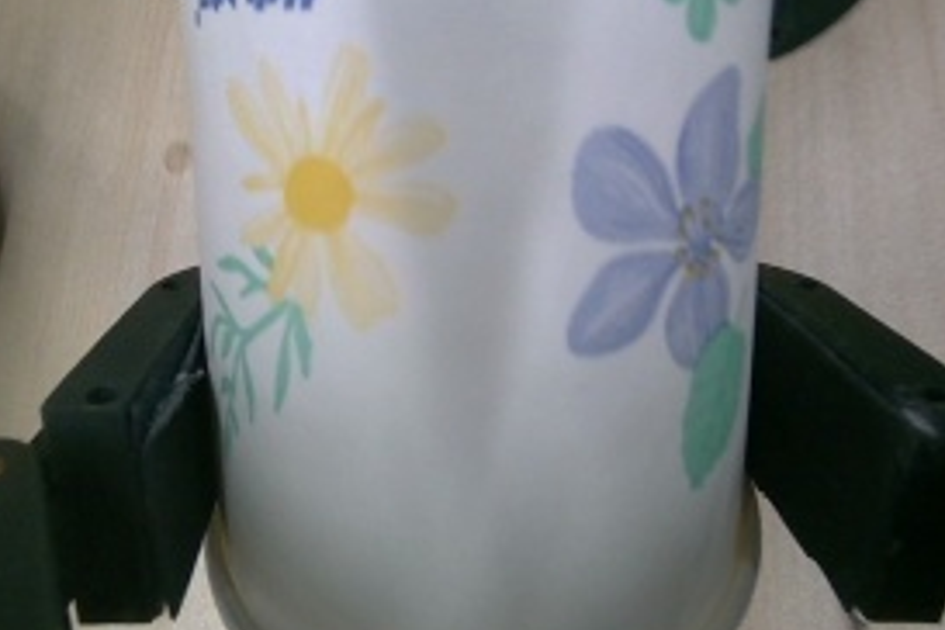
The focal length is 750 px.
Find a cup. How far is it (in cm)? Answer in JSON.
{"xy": [475, 15], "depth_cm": 4.7}
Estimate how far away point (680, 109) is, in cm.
5.0
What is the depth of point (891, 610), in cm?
6.3
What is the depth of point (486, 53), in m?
0.047
